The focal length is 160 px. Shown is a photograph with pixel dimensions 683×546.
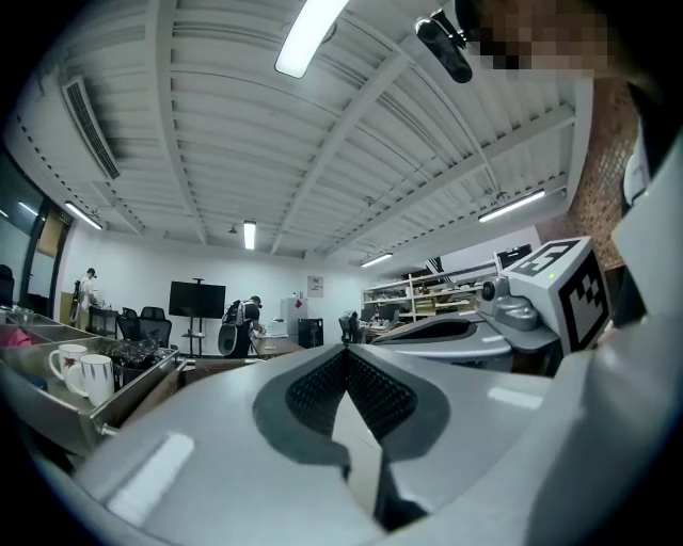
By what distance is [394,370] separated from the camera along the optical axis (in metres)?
0.065

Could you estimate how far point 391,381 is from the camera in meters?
0.063

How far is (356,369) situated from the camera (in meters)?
0.087
